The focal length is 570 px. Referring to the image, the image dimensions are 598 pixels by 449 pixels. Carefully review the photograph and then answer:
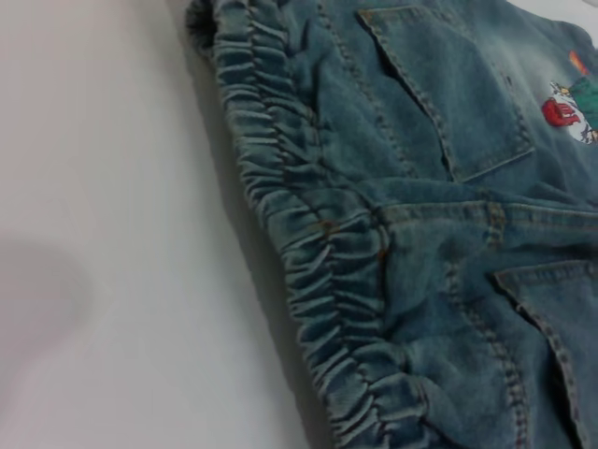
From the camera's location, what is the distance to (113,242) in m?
0.20

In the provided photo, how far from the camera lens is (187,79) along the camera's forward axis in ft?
0.85

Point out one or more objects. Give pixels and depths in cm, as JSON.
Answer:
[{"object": "gathered waist", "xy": [308, 253], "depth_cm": 21.8}, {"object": "shorts", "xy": [448, 186], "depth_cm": 27.3}]

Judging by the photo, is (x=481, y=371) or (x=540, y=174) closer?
(x=481, y=371)

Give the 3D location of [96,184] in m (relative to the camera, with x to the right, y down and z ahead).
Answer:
(-0.071, -0.015, 0.209)

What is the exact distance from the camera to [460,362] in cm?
25.3

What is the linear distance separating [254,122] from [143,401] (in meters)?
0.12

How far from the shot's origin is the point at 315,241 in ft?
0.72

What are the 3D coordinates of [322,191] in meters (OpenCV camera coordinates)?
(0.013, -0.014, 0.237)

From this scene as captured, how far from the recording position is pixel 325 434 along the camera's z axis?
21.6 cm

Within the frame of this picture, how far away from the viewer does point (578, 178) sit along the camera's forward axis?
1.548ft

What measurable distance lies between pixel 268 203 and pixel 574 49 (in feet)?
1.77

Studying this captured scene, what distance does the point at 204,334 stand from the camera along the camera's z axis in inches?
8.12

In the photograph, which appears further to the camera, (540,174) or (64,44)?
(540,174)

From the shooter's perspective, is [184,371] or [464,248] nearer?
[184,371]

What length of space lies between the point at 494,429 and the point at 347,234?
0.348ft

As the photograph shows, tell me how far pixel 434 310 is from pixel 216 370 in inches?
4.32

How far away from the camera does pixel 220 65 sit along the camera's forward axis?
24.6 cm
